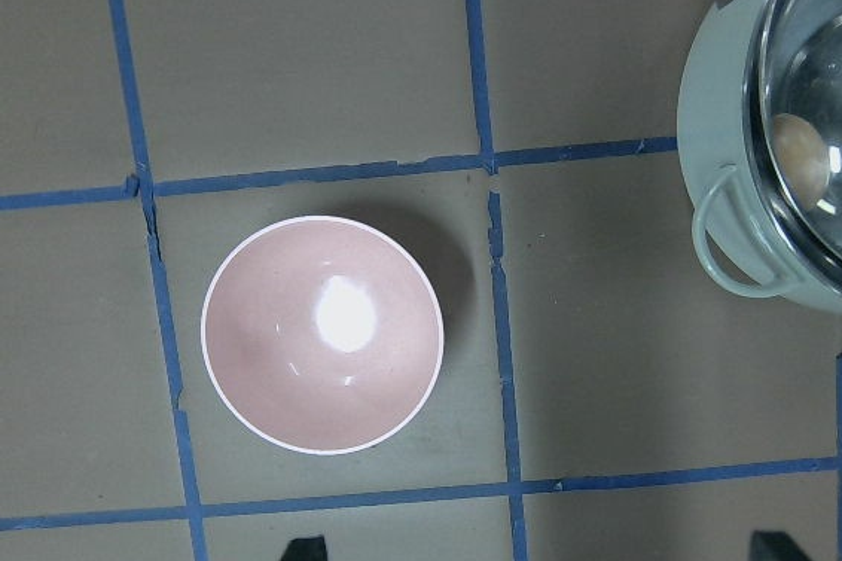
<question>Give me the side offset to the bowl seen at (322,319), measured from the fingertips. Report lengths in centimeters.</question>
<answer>left by 12.6 centimetres</answer>
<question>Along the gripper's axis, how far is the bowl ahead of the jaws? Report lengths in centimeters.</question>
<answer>around 32.6 centimetres</answer>
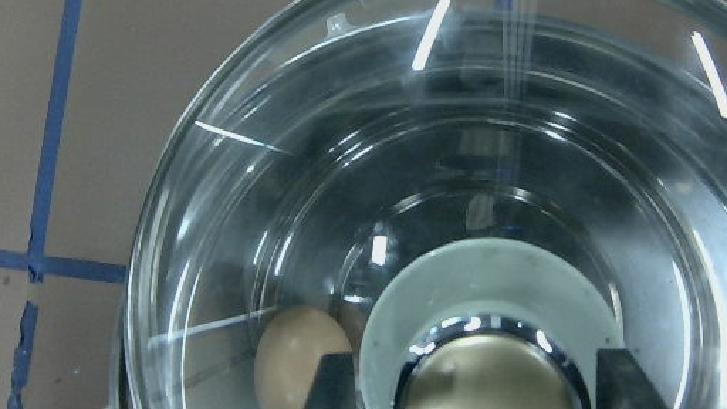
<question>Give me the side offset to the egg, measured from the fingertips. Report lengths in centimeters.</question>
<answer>left by 6.0 centimetres</answer>
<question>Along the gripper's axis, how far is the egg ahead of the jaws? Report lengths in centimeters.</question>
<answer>around 10.0 centimetres</answer>
